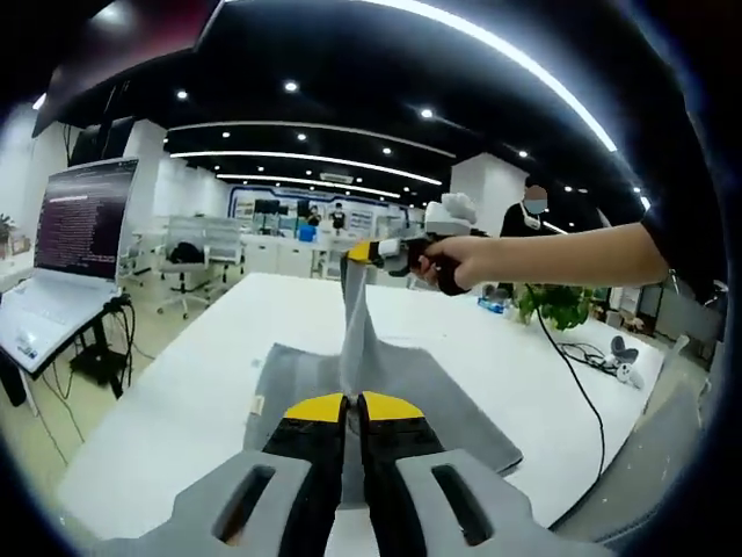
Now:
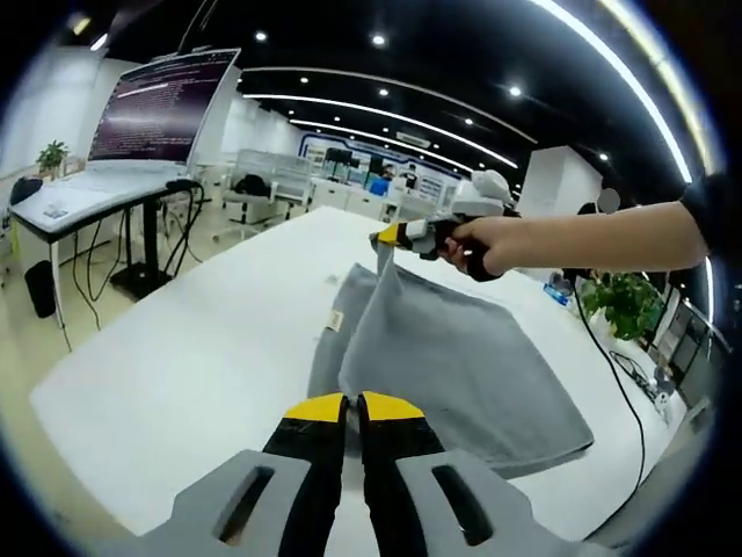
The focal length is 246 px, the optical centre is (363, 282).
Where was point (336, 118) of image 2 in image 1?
[260, 168]
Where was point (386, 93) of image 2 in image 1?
[304, 137]
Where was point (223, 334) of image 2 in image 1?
[176, 431]
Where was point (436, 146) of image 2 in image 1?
[359, 180]
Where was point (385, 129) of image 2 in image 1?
[308, 172]
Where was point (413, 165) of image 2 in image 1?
[339, 203]
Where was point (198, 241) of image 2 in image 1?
[143, 317]
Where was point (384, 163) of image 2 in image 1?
[311, 205]
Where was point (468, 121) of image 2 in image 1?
[387, 150]
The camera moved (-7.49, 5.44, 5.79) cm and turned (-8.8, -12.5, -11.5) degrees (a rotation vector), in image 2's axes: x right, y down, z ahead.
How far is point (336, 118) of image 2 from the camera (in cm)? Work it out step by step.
In image 1: (260, 168)
Lens distortion: too large to triangulate
Estimated depth: about 493.8 cm
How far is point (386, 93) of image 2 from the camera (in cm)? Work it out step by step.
In image 1: (304, 137)
Lens distortion: too large to triangulate
Estimated depth: about 364.0 cm
